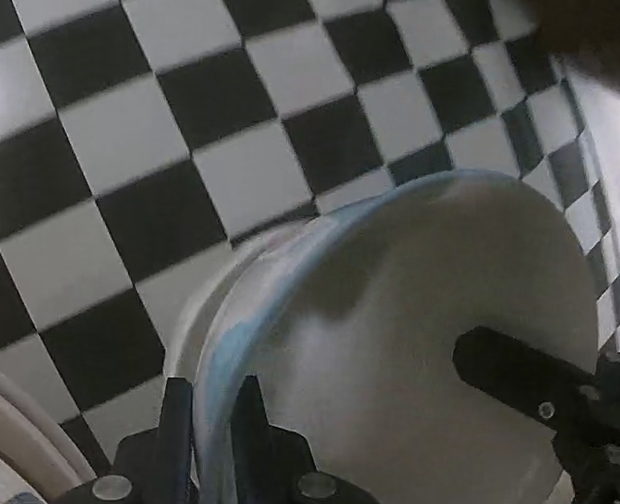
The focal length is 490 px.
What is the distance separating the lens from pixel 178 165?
7.55 inches

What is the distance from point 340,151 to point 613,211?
0.25 metres

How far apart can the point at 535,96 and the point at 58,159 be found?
0.28 m

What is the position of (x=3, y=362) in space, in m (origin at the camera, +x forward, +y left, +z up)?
(0.163, 0.119, -0.044)

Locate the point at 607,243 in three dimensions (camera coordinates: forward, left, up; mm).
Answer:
(329, -232, 7)

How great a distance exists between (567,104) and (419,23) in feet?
0.45

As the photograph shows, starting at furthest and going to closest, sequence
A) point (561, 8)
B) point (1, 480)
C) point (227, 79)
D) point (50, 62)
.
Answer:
point (561, 8) > point (227, 79) > point (50, 62) > point (1, 480)

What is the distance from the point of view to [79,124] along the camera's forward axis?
174mm

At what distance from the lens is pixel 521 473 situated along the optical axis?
0.16 metres

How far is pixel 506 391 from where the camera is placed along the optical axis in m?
0.15

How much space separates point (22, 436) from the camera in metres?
0.13

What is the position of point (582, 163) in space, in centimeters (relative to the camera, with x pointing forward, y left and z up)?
(31.1, -19.9, 6.2)

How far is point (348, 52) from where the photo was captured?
0.23m

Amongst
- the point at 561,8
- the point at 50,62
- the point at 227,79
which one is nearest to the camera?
the point at 50,62

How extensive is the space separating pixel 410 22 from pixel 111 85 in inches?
6.27

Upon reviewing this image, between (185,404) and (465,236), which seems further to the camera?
(465,236)

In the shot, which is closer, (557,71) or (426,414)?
(426,414)

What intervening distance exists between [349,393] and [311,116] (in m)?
0.12

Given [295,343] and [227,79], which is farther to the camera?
[227,79]

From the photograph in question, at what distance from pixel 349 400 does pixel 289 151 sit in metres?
0.11

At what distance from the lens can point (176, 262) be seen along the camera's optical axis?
19.3 cm

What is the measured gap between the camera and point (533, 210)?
139 millimetres

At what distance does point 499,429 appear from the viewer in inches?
6.33
